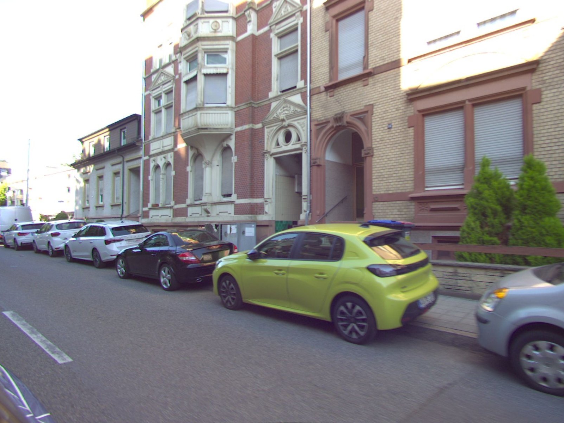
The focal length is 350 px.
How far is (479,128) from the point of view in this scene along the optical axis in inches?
340

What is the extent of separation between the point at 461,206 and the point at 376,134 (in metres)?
3.20

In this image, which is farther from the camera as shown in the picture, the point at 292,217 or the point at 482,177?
the point at 292,217

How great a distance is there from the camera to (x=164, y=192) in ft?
63.8

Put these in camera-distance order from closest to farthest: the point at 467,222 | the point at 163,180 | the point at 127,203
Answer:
1. the point at 467,222
2. the point at 163,180
3. the point at 127,203

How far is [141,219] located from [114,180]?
5037 millimetres

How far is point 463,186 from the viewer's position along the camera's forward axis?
8.87m

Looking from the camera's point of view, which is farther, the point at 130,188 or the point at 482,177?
the point at 130,188

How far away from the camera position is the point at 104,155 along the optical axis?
24.0 metres

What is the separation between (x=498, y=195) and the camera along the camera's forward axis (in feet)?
22.9

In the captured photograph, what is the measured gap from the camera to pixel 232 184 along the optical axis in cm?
1470

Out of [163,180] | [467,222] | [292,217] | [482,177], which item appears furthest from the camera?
[163,180]

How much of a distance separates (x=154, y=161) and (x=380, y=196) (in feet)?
45.9

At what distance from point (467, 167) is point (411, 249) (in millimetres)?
5118

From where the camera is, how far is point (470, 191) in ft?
25.1

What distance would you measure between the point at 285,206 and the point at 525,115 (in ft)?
27.8

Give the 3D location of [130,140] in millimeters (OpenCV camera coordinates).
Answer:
(-9683, -4436, 22838)

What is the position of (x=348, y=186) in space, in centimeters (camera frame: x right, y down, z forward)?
(249, -92, 1305)

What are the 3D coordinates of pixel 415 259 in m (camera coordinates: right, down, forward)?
(1.76, 0.61, 4.57)

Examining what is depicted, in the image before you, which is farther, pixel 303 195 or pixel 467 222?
pixel 303 195

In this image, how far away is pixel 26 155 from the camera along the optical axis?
124 ft

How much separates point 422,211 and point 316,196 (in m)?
3.68

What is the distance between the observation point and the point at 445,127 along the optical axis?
30.2ft
